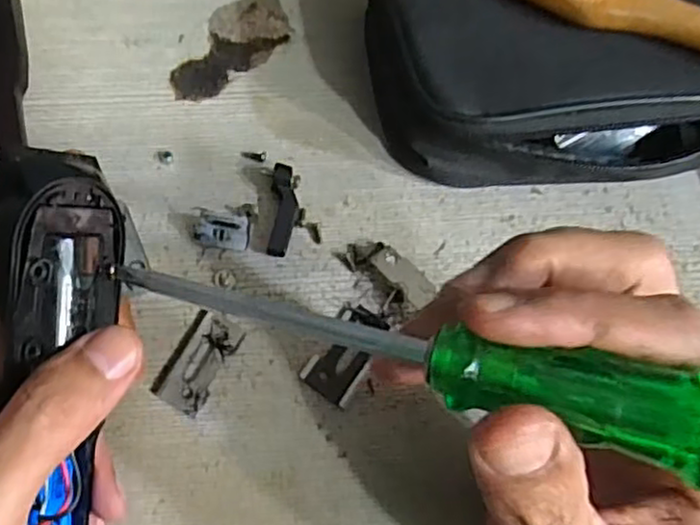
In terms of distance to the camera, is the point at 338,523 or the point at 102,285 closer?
the point at 102,285

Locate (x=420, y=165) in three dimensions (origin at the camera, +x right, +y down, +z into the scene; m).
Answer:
(0.030, -0.044, 0.317)

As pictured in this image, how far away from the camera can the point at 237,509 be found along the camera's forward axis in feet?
0.832

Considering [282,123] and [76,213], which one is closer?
[76,213]

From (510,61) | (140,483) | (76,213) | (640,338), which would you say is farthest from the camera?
(510,61)

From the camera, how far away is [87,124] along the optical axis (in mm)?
306

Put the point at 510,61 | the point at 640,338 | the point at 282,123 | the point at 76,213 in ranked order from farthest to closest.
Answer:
1. the point at 282,123
2. the point at 510,61
3. the point at 76,213
4. the point at 640,338

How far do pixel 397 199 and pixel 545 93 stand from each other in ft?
0.244

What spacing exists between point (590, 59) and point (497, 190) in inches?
2.62

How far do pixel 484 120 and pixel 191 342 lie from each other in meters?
0.146

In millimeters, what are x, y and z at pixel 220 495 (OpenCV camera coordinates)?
(-49, 86, 255)

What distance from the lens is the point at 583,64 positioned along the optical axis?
0.298 m

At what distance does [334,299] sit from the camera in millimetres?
295

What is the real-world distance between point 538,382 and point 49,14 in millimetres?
291

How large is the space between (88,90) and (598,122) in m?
0.226

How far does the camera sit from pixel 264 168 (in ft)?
1.033

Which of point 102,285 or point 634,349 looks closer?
point 634,349

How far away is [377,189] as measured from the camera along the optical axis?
0.321m

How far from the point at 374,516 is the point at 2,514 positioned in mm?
138

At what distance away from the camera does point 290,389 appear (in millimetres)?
276

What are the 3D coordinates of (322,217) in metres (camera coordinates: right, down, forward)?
(-0.013, -0.020, 0.310)

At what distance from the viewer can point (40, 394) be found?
176mm

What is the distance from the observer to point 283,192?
30.3cm
